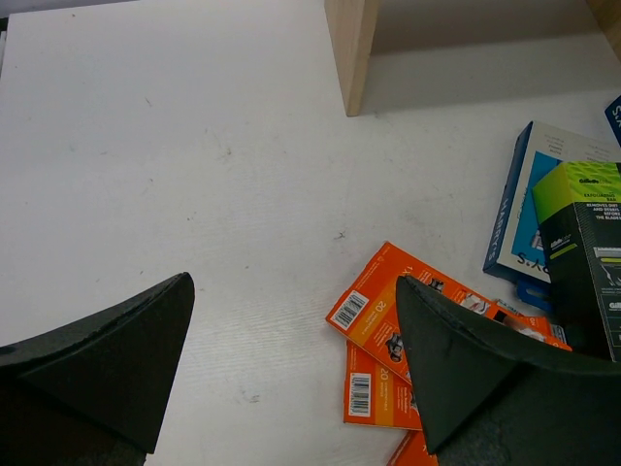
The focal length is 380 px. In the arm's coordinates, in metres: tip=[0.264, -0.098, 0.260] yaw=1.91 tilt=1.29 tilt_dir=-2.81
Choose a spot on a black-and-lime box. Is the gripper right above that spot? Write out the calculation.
Black-and-lime box: pixel (578, 194)
Where the gripper would land: (301, 352)
Gap right in the image ≈ 0.249 m
Gap up in the image ≈ 0.129 m
Image right, in the arm's axes = (cos(yaw), sin(yaw)) = (cos(1.91), sin(1.91)) = (-0.333, 0.943)
Image up, in the arm's axes = (-sin(yaw), cos(yaw)) = (-0.943, -0.333)
Move = gap right · image right + gap up · image up = 0.249 · (-0.333, 0.943) + 0.129 · (-0.943, -0.333) = (-0.205, 0.192) m
New position = tip + move = (0.264, -0.098) + (-0.205, 0.192) = (0.059, 0.094) m
Distance to move = √((-0.205)² + 0.192²) = 0.281 m
Lined up (within 0.02 m)? 0.281 ≥ 0.02, so no
